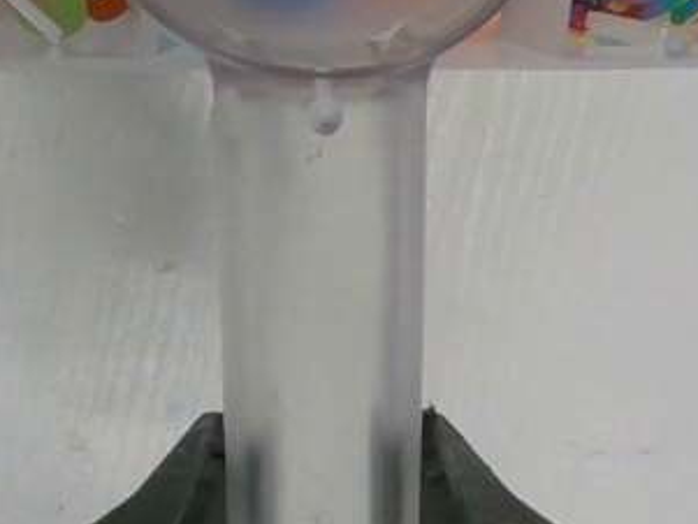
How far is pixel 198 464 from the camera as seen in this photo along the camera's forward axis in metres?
0.116

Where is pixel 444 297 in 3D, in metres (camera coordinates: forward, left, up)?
(0.252, -0.024, -0.009)

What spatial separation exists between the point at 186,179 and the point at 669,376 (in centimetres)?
14.7

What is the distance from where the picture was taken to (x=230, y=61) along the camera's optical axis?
110 millimetres

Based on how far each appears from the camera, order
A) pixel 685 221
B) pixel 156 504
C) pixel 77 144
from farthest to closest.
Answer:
pixel 685 221 → pixel 77 144 → pixel 156 504

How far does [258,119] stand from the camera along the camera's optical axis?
4.45 inches

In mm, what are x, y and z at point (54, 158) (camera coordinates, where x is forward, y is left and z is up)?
(215, 63, 22)

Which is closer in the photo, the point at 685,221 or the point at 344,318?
the point at 344,318

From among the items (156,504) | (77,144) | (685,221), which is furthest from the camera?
(685,221)

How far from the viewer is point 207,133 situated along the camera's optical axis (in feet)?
0.731

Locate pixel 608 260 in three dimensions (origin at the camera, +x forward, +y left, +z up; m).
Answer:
(0.262, -0.067, 0.000)

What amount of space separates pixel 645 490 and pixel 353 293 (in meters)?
0.203

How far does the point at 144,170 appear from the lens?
0.728 feet

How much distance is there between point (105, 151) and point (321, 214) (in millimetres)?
115

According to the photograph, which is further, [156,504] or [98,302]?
[98,302]

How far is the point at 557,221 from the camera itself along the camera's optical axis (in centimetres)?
25.4

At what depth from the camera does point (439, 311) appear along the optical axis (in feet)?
0.831

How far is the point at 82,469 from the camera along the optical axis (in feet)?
0.788

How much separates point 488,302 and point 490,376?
2.1cm

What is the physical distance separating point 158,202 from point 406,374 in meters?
0.114

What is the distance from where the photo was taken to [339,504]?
0.411ft
